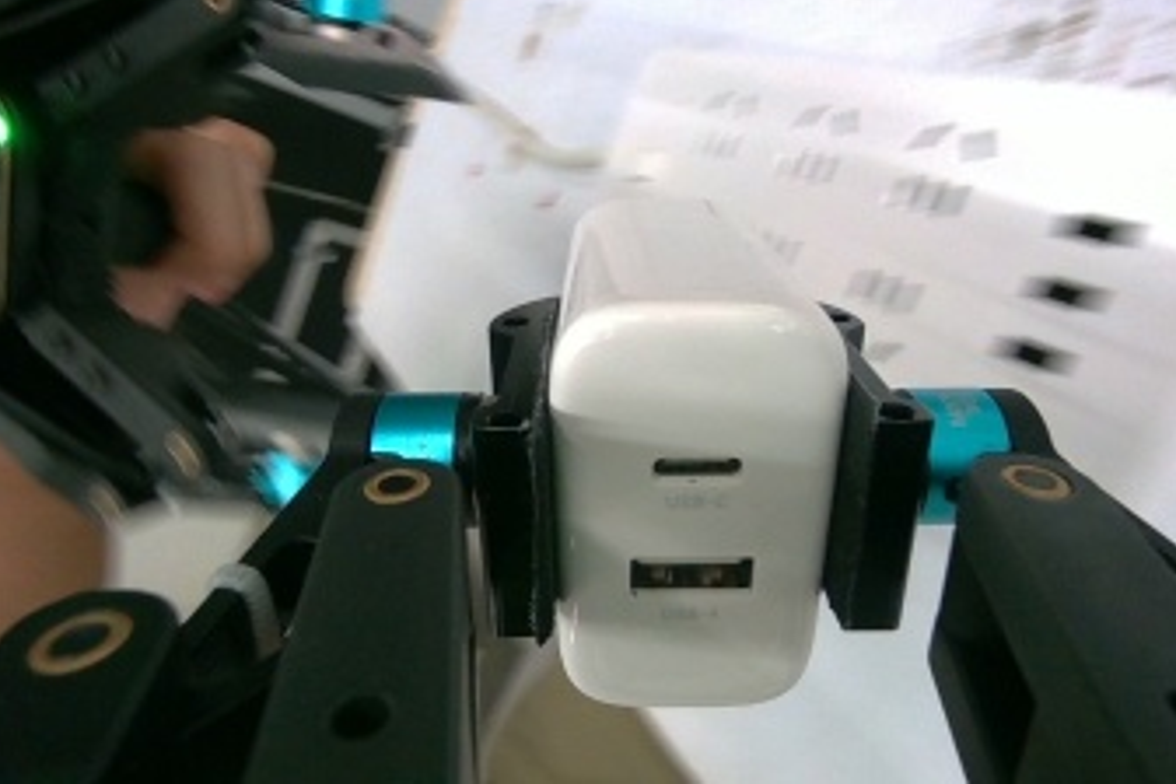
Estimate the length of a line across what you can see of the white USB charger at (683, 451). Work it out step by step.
Physical size ≈ 3.2 cm
Edges: (558, 451), (838, 451)
Size in pixels = 838 - 558 = 280 px
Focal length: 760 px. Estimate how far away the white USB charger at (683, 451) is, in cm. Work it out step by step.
Distance from the camera = focal length × physical size / size in pixels = 760 × 3.2 / 280 = 8.7 cm
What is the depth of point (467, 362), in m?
0.425
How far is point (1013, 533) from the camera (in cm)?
6.7
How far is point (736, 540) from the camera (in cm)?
9.0
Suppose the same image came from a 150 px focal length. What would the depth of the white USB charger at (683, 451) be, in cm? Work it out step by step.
Distance from the camera = focal length × physical size / size in pixels = 150 × 3.2 / 280 = 1.7 cm
